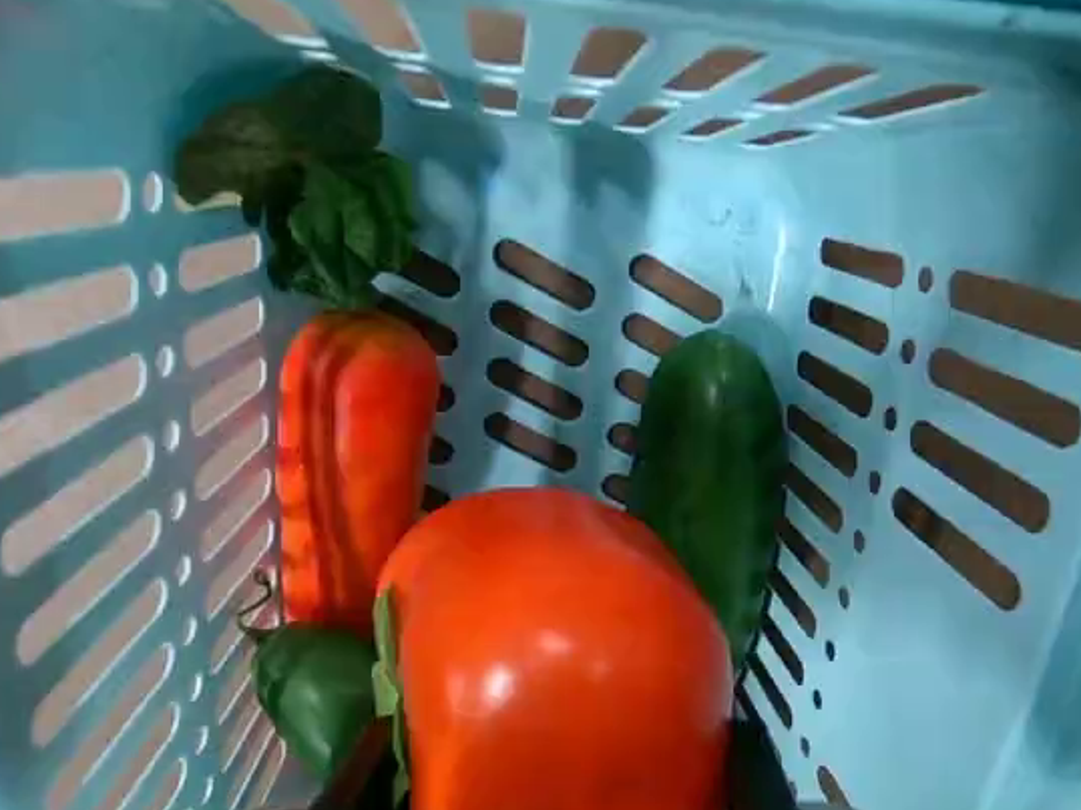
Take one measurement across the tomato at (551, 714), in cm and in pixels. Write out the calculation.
True span ≈ 5.7 cm
Opposite edges: (406, 731), (730, 695)
Span in pixels = √((730 - 406)² + (731 - 695)²) = 326 px
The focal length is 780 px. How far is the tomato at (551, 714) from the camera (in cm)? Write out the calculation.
Distance = focal length · true span / span in pixels = 780 · 5.7 / 326 = 13.6 cm
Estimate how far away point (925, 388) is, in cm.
17.6
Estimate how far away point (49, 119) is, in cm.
11.3
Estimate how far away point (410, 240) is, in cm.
21.2
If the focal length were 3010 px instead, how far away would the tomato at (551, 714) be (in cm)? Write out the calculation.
Distance = focal length · true span / span in pixels = 3010 · 5.7 / 326 = 52.6 cm
